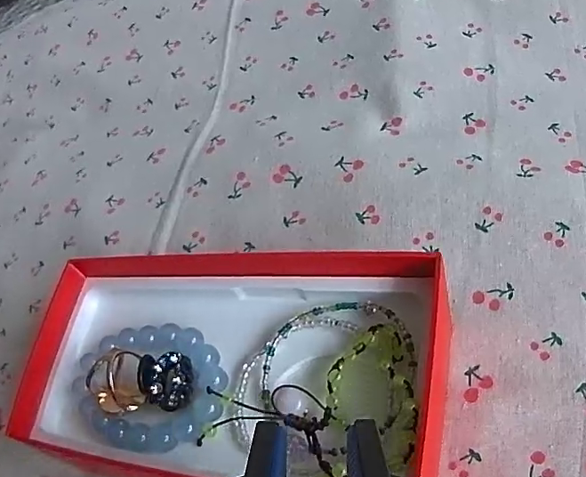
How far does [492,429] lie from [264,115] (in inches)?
9.25

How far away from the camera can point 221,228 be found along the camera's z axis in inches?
11.87

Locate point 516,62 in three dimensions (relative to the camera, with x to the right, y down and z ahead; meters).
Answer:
(0.135, -0.111, 0.305)

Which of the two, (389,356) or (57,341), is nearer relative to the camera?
(389,356)

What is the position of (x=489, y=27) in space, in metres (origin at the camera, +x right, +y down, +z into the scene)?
(0.124, -0.140, 0.321)

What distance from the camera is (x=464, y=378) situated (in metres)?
0.22

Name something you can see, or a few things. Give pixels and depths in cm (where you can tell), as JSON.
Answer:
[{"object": "blue bead bracelet", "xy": [136, 434]}, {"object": "red jewelry box", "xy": [40, 374], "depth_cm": 22.9}]

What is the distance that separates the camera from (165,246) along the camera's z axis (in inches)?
12.11

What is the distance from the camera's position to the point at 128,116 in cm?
40.4

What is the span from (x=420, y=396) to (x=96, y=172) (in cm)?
28.2

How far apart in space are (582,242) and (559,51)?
14.5cm

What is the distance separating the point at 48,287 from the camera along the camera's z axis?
32.3cm

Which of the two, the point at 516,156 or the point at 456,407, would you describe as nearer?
the point at 456,407

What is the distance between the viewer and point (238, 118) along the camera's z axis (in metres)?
0.35

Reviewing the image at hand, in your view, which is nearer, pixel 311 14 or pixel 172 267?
pixel 172 267

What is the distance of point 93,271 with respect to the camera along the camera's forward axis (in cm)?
25.7

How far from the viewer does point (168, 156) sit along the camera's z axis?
35.2 cm

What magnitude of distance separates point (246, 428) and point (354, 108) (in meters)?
0.20
